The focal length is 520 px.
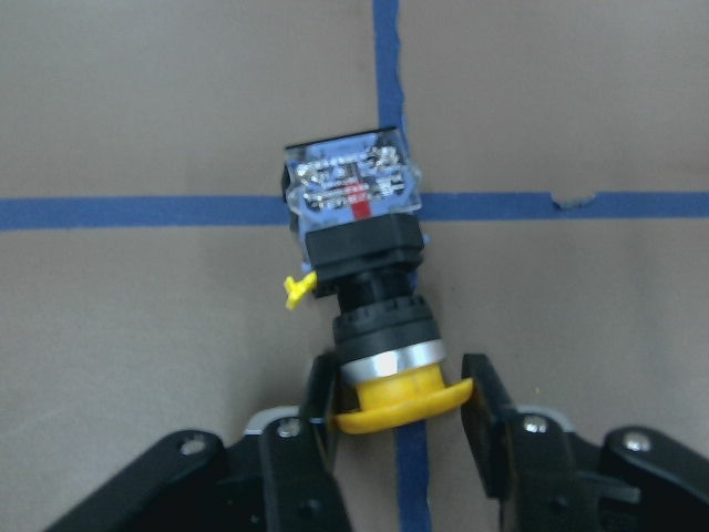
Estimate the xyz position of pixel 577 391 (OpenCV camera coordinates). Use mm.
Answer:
(68, 41, 165)

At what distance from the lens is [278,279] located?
162 millimetres

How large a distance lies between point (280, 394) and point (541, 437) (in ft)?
0.253

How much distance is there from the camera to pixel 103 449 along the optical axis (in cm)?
14.6

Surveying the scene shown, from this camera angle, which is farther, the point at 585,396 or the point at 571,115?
the point at 571,115

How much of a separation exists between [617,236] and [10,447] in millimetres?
199

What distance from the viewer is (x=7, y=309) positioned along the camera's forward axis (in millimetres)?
152

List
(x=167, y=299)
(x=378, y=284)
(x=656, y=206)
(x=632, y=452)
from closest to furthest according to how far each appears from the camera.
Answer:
(x=632, y=452)
(x=378, y=284)
(x=167, y=299)
(x=656, y=206)

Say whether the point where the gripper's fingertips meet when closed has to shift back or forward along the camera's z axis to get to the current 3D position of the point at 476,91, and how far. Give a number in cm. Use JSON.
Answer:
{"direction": "forward", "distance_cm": 2.8}

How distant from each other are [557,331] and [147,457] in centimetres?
12.6

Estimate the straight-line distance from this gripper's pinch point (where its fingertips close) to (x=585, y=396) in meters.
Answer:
0.060

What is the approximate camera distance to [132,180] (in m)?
0.165

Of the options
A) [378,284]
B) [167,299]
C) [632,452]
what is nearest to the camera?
[632,452]

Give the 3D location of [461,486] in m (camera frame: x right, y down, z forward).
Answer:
(0.029, 0.066, 0.154)

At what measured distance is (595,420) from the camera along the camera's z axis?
0.164 metres

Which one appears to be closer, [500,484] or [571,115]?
[500,484]

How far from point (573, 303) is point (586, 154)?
0.181 ft

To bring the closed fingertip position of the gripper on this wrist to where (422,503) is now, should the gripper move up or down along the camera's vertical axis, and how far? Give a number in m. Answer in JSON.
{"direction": "down", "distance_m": 0.032}

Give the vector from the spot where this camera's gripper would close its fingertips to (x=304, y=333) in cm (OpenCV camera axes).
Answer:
(-3.0, -1.8, 0.0)

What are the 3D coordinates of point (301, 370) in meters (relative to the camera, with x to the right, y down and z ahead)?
(-0.019, 0.032, 0.157)

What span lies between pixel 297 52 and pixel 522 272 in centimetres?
10.9

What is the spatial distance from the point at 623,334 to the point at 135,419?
0.507 feet

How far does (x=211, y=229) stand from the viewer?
0.164m

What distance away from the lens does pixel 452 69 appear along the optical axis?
188 millimetres

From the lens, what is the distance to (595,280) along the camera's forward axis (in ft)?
0.574

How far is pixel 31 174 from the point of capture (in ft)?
0.530
